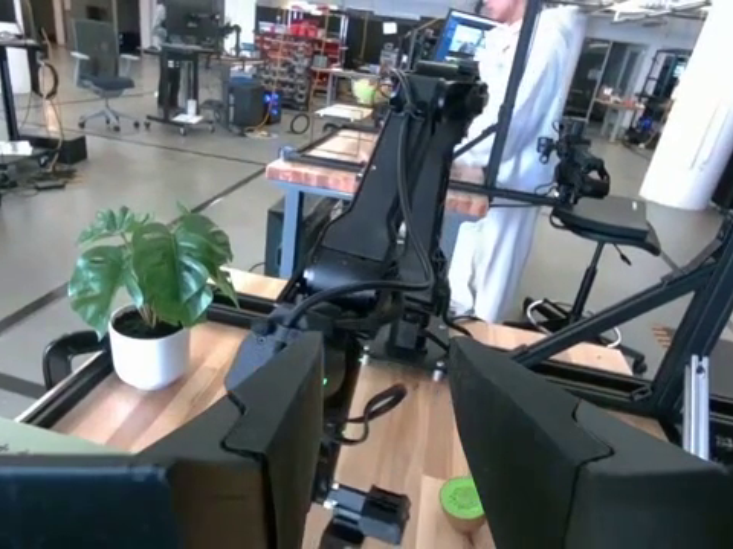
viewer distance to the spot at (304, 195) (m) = 1.79
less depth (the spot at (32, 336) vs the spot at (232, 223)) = spot at (32, 336)
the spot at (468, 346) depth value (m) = 0.10
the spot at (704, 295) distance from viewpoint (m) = 0.61
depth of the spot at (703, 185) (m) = 4.53
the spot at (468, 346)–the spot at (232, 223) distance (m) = 3.52
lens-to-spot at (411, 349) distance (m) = 0.73
